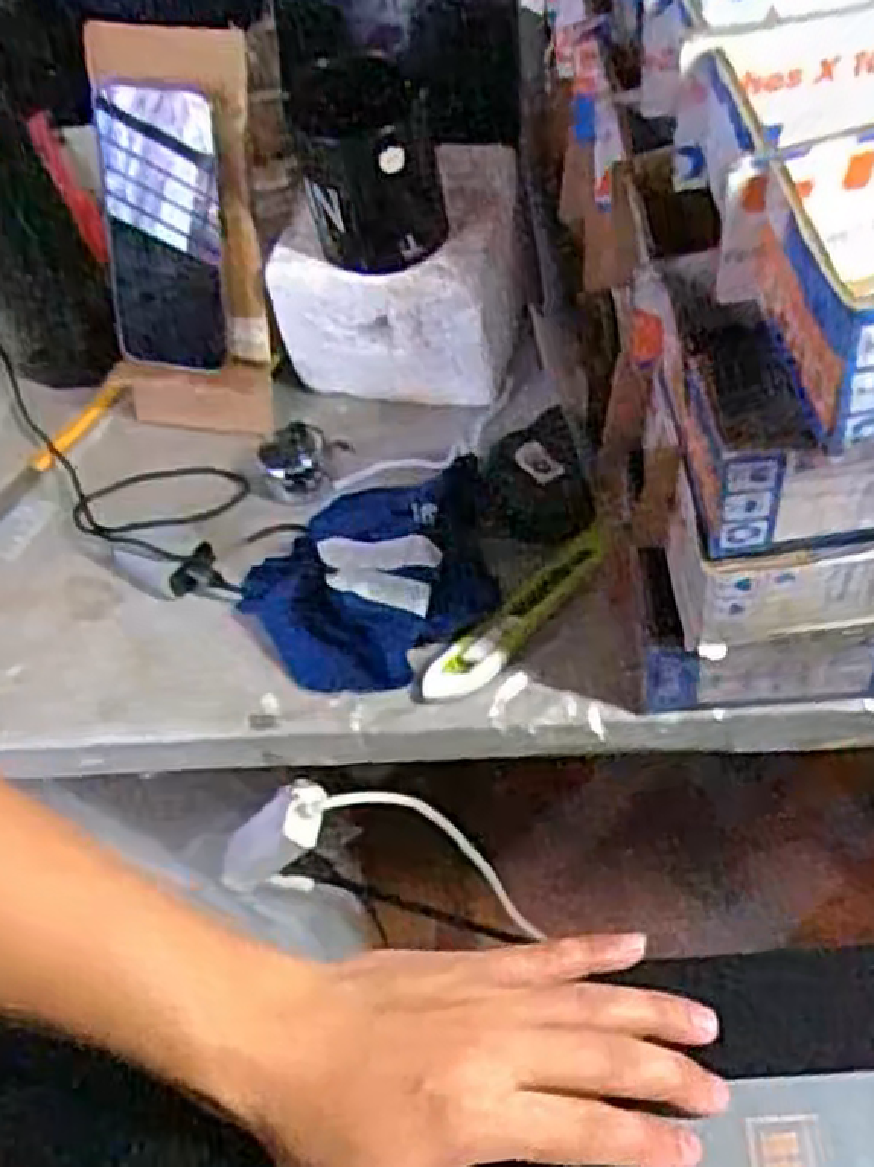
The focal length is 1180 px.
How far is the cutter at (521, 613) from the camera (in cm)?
69.6
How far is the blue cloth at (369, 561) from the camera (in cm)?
70.1
